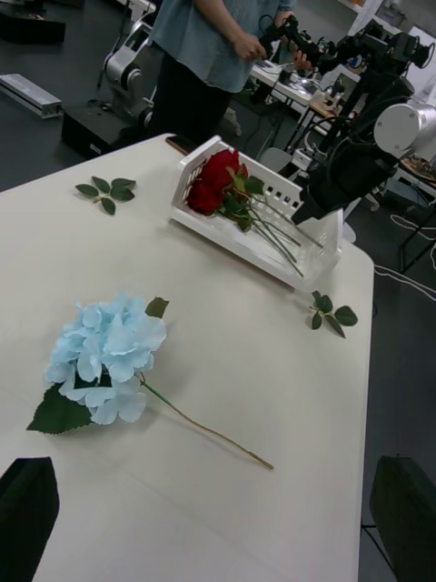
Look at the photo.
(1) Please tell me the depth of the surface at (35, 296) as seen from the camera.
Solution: 49 cm
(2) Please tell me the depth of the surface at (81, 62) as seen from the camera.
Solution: 335 cm
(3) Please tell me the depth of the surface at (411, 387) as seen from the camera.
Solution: 200 cm
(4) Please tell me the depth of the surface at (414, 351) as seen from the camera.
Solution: 227 cm
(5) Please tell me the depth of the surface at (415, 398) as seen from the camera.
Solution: 195 cm
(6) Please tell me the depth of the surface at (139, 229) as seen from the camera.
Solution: 69 cm
